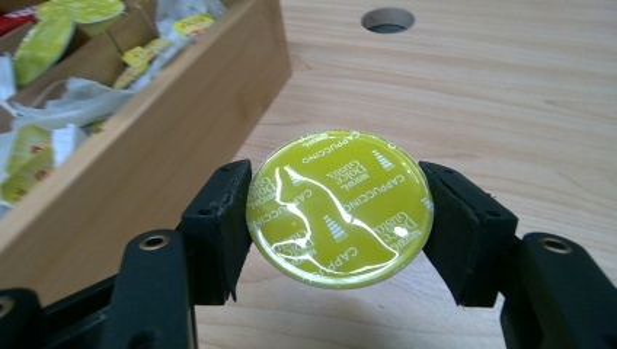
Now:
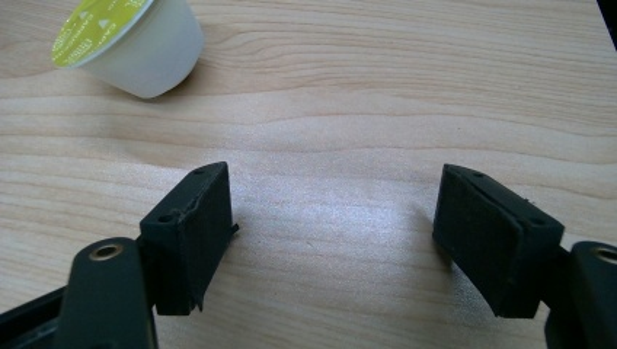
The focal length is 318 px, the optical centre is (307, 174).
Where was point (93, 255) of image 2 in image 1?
on the gripper
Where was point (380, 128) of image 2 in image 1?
out of view
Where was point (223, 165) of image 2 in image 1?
on the gripper
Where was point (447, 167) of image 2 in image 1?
on the gripper
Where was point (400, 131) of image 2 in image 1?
out of view
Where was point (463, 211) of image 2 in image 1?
on the gripper
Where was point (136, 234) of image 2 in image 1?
on the gripper
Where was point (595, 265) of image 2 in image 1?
on the gripper
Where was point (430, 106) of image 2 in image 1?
out of view
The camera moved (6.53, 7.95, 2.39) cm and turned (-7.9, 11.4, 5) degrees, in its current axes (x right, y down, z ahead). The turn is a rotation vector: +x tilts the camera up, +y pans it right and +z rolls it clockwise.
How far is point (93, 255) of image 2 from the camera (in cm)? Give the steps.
Match in image 1: it moves with the camera, so can't triangulate
Estimated depth ~ 5.6 cm
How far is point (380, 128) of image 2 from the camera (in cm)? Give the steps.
Match in image 1: out of view, so can't triangulate
Estimated depth ~ 12.5 cm
